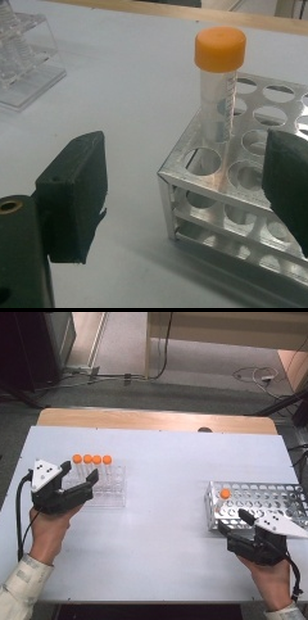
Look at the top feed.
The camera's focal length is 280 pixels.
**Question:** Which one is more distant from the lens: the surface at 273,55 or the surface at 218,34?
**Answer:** My answer is the surface at 273,55.

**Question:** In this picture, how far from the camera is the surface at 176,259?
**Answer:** Estimated at 182 millimetres.

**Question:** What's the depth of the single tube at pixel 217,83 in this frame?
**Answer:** About 121 millimetres.

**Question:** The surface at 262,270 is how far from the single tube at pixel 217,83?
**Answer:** approx 122 millimetres

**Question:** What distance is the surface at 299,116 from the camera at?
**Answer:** 154 millimetres.

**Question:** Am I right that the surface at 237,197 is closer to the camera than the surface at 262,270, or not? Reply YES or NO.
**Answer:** YES

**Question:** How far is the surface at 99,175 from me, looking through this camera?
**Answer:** 93 millimetres or so.

